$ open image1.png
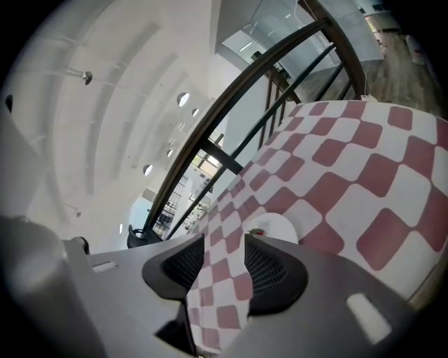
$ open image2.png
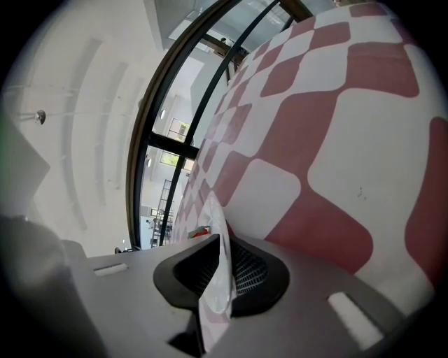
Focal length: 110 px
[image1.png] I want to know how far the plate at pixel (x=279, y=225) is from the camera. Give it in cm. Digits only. 22
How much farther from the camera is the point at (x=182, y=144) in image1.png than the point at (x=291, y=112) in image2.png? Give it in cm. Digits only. 510
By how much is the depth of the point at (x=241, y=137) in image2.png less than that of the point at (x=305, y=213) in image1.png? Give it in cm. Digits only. 3
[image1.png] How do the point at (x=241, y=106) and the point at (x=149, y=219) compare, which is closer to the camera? point at (x=149, y=219)
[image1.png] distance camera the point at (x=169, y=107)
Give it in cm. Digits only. 382
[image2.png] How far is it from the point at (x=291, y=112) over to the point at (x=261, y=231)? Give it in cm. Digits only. 12
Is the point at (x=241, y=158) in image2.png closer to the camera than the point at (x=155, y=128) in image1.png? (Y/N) Y
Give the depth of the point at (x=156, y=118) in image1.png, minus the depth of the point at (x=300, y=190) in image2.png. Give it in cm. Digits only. 363
